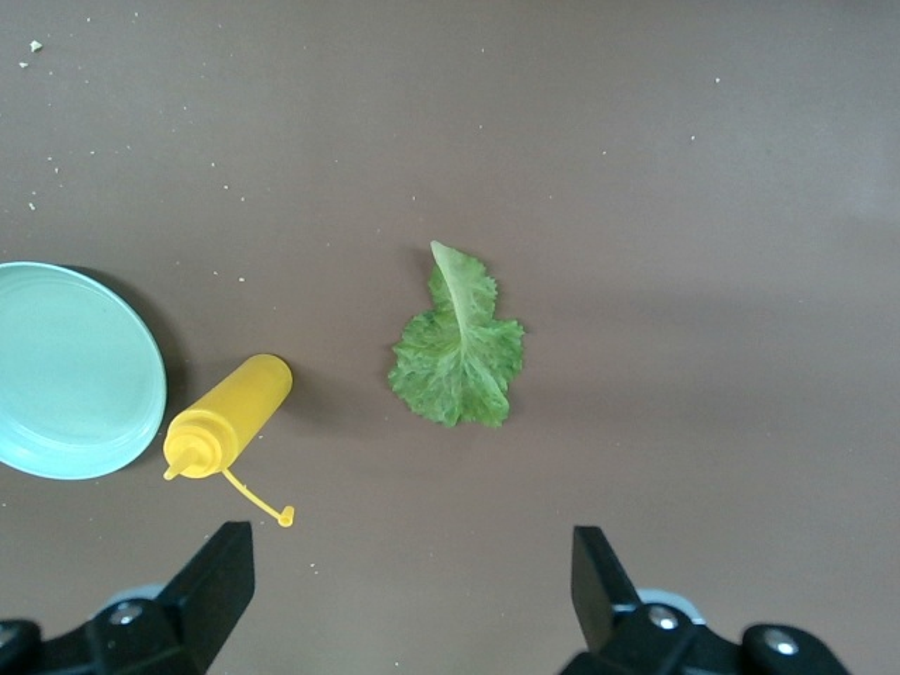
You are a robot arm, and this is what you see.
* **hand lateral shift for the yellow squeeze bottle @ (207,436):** left 0.15 m
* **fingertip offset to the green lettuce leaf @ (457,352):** right 0.02 m / up 0.01 m / forward 0.31 m
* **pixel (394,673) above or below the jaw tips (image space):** below
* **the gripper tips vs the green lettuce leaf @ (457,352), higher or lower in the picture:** lower
